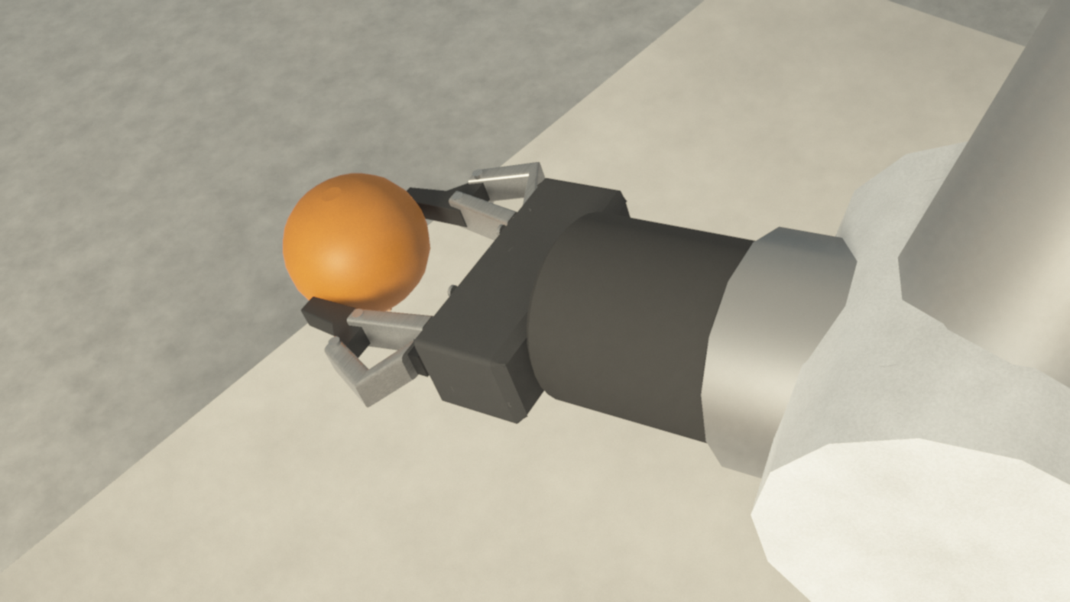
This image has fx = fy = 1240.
[request] nearer the camera? the surface at (630,409) or the surface at (614,468)
[reply] Looks like the surface at (630,409).
[request] nearer the camera? the surface at (380,339) or the surface at (1068,413)
[reply] Looks like the surface at (1068,413).
[request] nearer the camera? the surface at (403,60) or the surface at (741,501)
[reply] Looks like the surface at (741,501).
[request] camera to the surface at (295,283) distance pls
[reply] I'd estimate 49.6 cm.
